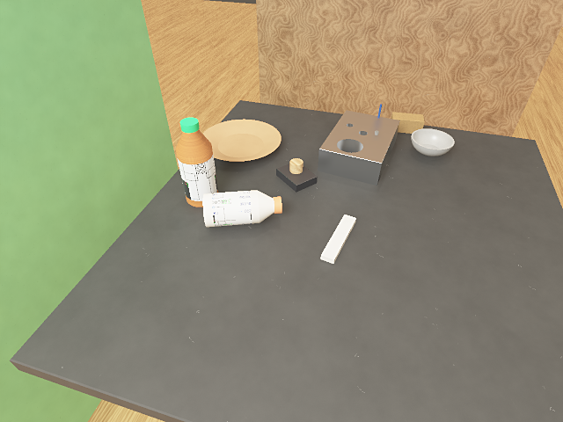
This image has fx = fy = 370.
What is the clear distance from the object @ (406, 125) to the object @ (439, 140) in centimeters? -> About 2.9 centimetres
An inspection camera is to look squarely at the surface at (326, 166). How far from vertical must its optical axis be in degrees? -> About 90°
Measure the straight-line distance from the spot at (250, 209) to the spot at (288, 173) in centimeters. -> About 16.0 centimetres
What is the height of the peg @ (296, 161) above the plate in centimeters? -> About 2.1 centimetres
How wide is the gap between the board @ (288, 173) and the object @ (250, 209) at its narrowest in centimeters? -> About 6.7 centimetres
